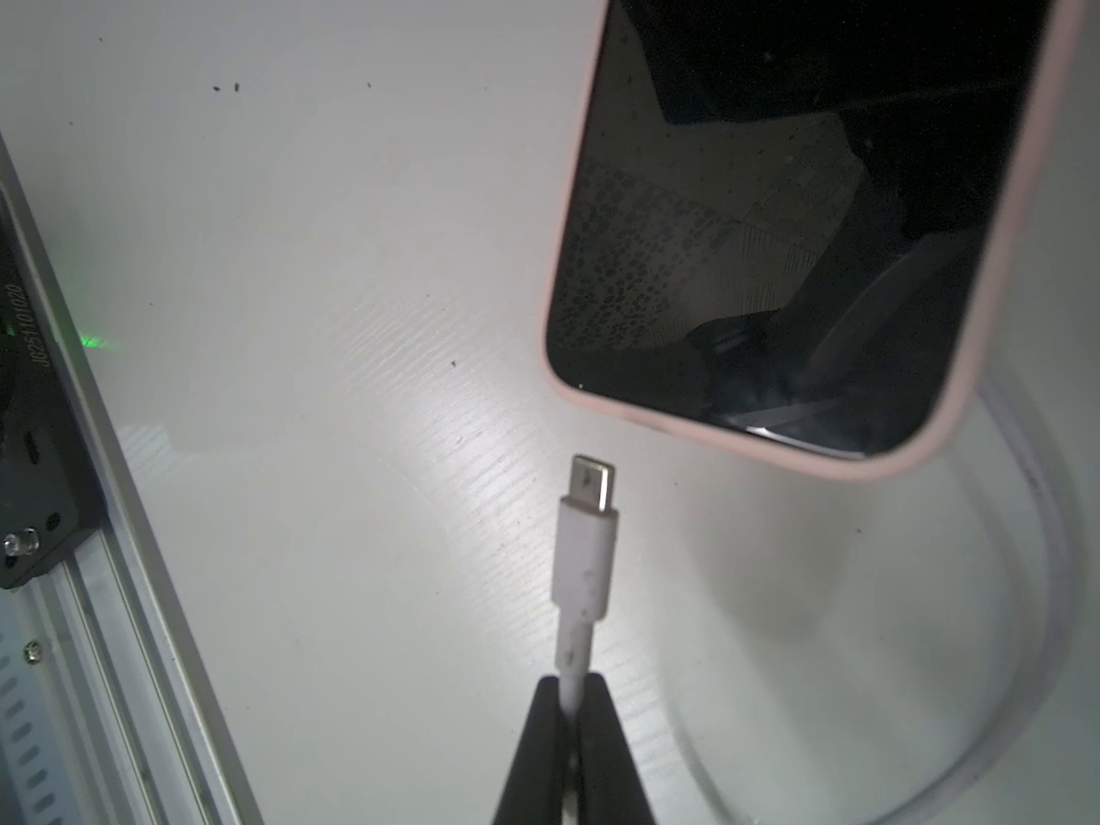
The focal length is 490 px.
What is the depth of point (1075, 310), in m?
0.120
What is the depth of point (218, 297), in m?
0.206
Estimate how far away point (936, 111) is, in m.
0.069
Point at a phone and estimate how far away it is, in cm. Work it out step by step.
Pixel: (811, 155)
Edge pixels: (580, 151), (1013, 252)
Span in pixels = sqrt((1013 - 580)^2 + (252 - 151)^2) = 445 px
Actual span: about 7.3 cm
Depth = focal length * actual span / span in pixels = 490 * 7.3 / 445 = 8.0 cm
